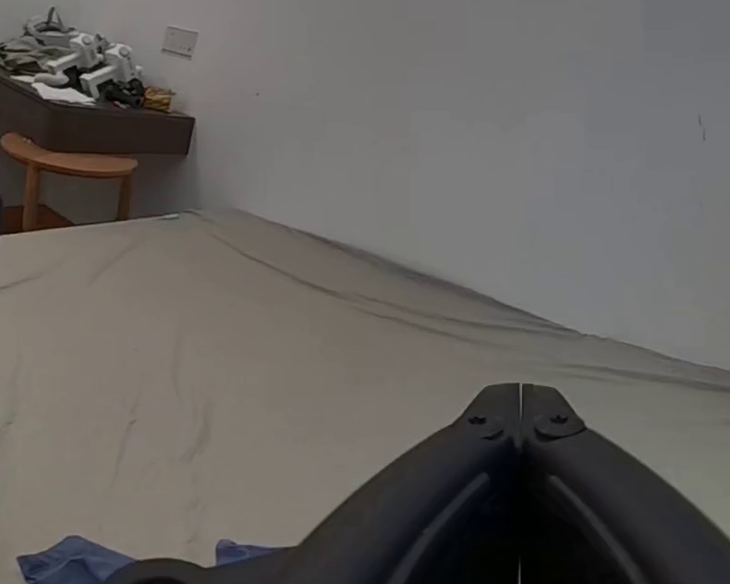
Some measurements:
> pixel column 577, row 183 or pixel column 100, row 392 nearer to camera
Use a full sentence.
Depth-wise, of pixel column 577, row 183 and pixel column 100, row 392, the nearer is pixel column 100, row 392.
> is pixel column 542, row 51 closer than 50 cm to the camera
no
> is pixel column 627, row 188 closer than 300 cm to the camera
yes
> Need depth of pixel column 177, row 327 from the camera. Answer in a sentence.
The camera's distance to pixel column 177, row 327 comes out to 95 cm.
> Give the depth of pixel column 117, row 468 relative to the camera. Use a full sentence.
The photo places pixel column 117, row 468 at a depth of 60 cm.
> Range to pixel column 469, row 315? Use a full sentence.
In camera coordinates, pixel column 469, row 315 has a depth of 133 cm.
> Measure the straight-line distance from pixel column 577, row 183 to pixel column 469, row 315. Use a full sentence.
The distance separating pixel column 577, row 183 and pixel column 469, row 315 is roughly 46 cm.
